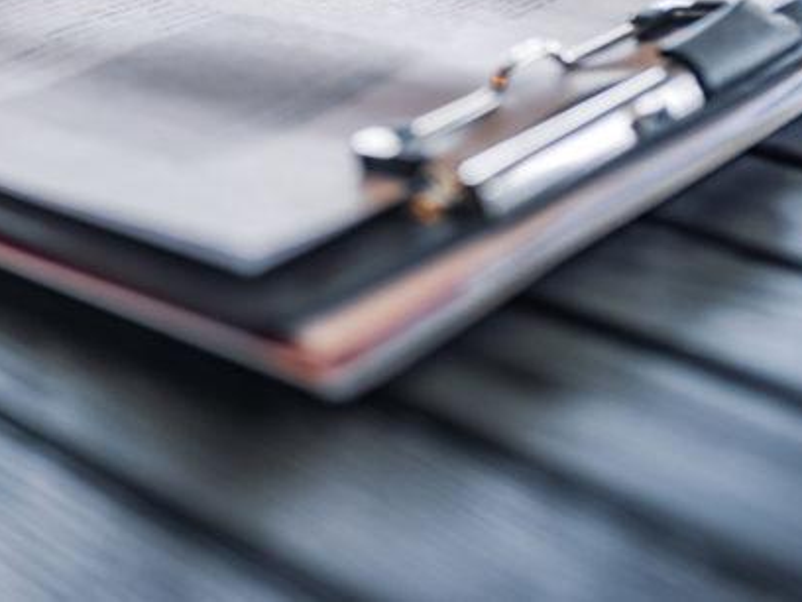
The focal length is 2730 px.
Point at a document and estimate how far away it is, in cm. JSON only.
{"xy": [130, 22], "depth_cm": 59.9}
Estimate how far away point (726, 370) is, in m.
0.479
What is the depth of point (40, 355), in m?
0.482
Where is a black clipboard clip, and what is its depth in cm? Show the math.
Location: (592, 120)
Opposite edges: (366, 166), (789, 20)
Size in the image = sqrt((789 - 366)^2 + (166 - 20)^2) = 447 px
True size ≈ 8.7 cm
Distance from the camera = focal length * true size / size in the image = 2730 * 8.7 / 447 = 53.1 cm
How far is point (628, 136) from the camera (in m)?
0.527
